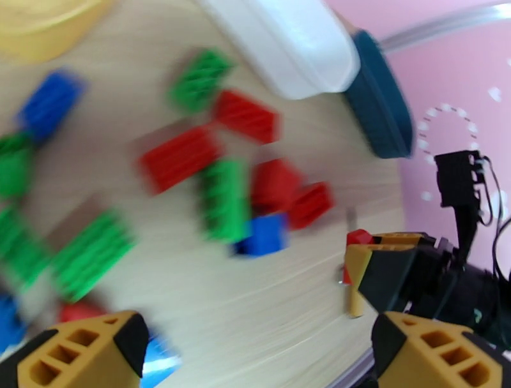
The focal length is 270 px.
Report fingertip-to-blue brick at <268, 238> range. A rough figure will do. 14 centimeters
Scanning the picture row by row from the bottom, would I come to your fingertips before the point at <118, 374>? no
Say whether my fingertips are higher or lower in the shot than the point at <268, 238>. lower
